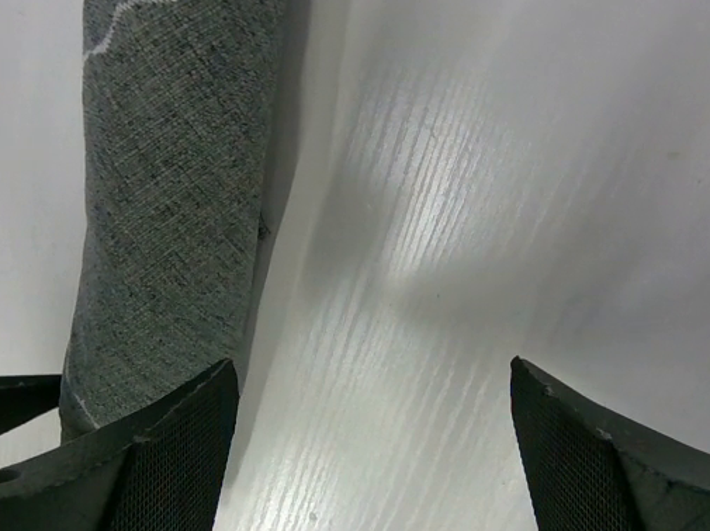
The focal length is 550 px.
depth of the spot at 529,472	12.2 cm.
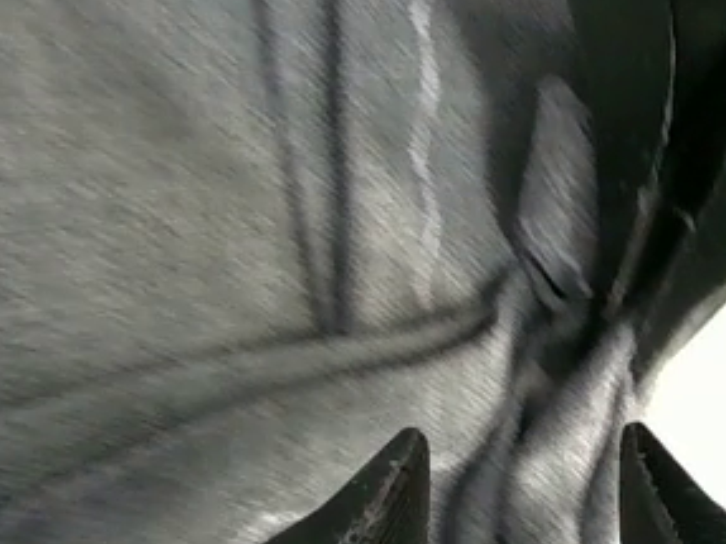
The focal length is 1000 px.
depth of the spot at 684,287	18.1 cm.
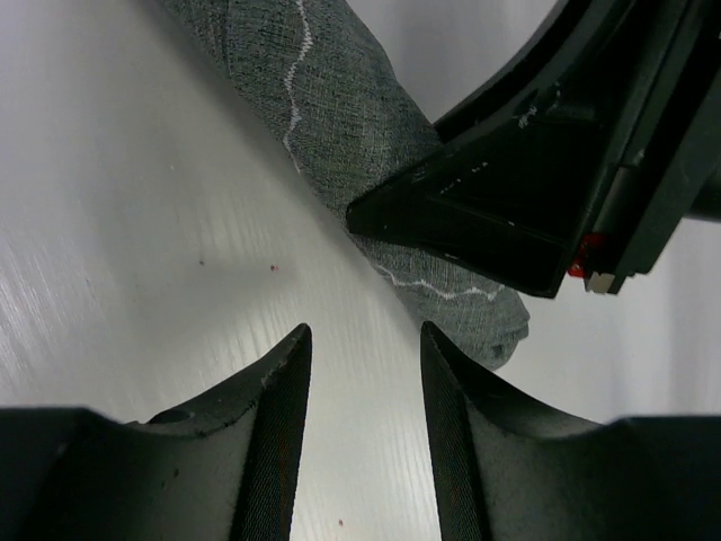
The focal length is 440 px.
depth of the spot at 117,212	15.1 cm.
